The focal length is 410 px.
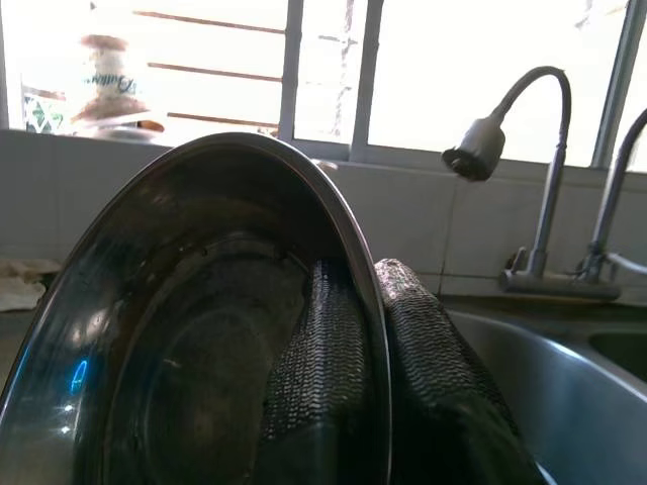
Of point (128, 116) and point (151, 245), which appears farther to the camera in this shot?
point (128, 116)

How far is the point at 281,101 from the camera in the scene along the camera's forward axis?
0.678 metres

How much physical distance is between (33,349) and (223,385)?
0.077 metres

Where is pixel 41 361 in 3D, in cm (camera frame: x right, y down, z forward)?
(-11.0, 4.8, 15.9)

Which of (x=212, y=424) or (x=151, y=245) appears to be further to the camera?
(x=151, y=245)

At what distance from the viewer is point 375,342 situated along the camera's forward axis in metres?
0.070

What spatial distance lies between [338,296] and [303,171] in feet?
0.138

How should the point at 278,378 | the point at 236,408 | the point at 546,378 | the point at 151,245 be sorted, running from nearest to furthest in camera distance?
the point at 278,378, the point at 236,408, the point at 151,245, the point at 546,378

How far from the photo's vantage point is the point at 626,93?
735 millimetres

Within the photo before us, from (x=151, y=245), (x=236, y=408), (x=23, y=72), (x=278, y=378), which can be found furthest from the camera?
(x=23, y=72)

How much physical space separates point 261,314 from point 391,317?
0.282 feet

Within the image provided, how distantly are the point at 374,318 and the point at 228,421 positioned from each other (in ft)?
0.314

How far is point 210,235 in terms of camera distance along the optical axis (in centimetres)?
16.9

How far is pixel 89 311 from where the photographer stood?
171 mm

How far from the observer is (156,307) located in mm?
176

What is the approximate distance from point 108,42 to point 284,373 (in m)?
0.833

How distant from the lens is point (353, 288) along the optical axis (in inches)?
3.10

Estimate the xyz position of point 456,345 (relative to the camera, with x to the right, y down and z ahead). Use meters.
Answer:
(0.021, 0.017, 0.065)

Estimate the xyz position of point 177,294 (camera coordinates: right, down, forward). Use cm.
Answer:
(-6.2, 2.4, 17.4)

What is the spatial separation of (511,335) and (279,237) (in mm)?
501

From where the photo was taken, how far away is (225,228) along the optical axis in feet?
0.543

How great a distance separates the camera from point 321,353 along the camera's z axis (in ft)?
0.205
